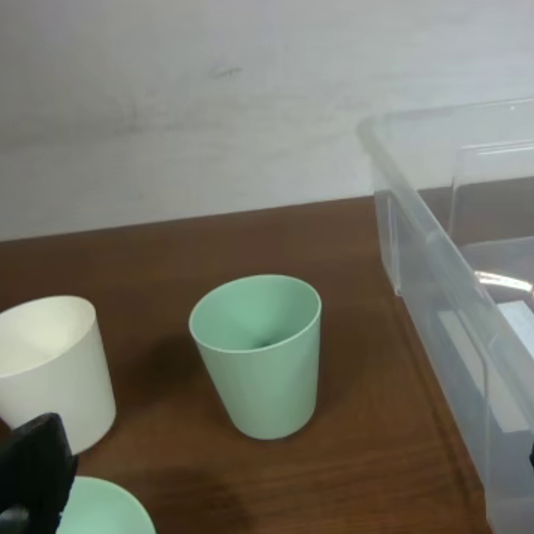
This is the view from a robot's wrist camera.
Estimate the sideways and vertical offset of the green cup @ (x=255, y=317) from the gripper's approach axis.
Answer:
Left 4 cm, then down 10 cm
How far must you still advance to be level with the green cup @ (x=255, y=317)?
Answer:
~21 cm
